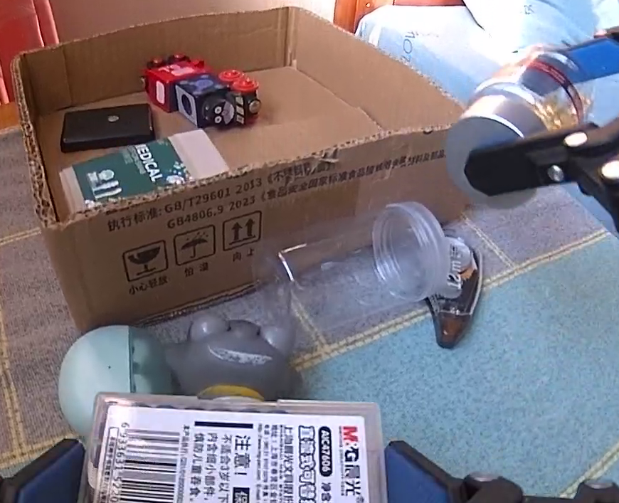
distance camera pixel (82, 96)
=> Estimated at 0.401 m.
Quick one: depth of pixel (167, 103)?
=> Around 0.392 m.
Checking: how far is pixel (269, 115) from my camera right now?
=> The depth is 0.404 m.
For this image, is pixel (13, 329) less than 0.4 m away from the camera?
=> yes
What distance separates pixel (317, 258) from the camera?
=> Close to 0.254 m.
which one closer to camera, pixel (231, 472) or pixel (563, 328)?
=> Pixel (231, 472), it seems.
